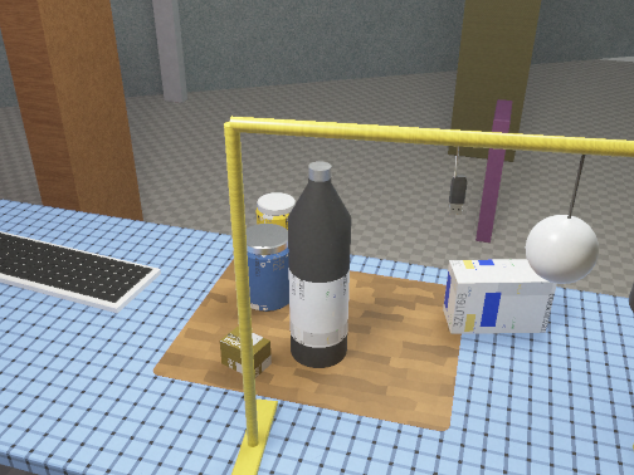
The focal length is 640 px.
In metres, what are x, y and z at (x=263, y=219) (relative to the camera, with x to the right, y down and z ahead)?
(-0.098, -0.033, 1.182)

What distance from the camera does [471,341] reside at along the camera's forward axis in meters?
1.023

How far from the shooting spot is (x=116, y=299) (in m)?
1.090

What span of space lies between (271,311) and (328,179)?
1.073 feet

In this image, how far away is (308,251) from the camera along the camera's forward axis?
867 mm

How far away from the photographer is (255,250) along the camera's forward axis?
1029 mm

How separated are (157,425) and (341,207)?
384 millimetres

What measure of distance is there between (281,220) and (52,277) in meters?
0.420

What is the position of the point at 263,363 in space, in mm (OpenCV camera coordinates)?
(-79, 187, 954)

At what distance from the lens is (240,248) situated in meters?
0.672

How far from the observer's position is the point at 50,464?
2.671ft

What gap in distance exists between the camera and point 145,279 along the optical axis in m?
1.148

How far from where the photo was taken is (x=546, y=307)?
101.5cm

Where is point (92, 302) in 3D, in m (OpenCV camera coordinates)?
(-0.379, 0.110, 1.092)

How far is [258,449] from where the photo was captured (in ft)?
2.684
